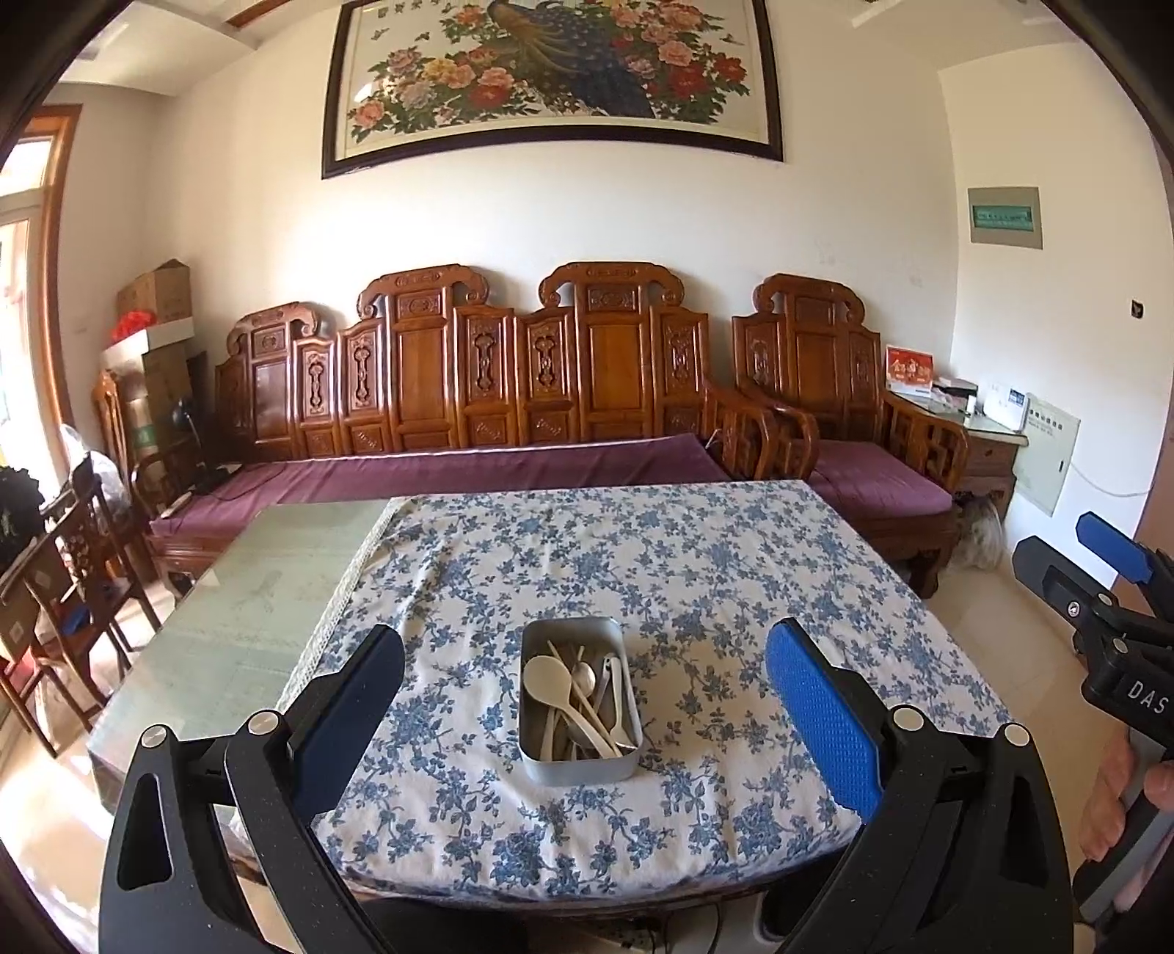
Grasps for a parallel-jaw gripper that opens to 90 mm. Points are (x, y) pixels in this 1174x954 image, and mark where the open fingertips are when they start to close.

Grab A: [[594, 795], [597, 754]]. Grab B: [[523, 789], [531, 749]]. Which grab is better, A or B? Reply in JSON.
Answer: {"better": "A", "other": "off_balance"}

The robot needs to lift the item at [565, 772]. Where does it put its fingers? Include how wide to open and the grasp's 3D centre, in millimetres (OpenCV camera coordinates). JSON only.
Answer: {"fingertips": [[579, 756], [585, 796]], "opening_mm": 49, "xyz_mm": [-4, 275, 389]}

